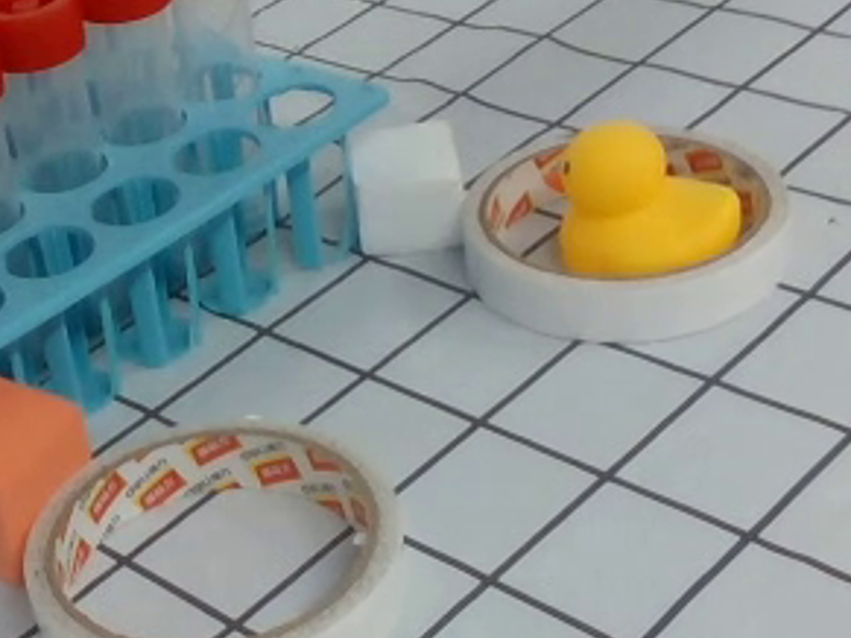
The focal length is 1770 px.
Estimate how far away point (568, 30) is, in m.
0.664
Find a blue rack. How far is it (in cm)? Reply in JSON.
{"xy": [103, 279], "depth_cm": 47.6}
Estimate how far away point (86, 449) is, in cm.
46.3
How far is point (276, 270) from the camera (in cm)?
55.2
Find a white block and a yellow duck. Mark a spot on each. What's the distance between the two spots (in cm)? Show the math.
White block: pixel (407, 174), depth ≈ 54.3 cm
Yellow duck: pixel (641, 220), depth ≈ 50.3 cm
Difference in the image plane ≈ 6.3 cm
Depth difference = 54.3 - 50.3 = 4.0 cm
Distance = √(difference in the image plane² + depth difference²) = √(6.3² + 4.0²) = 7.5 cm
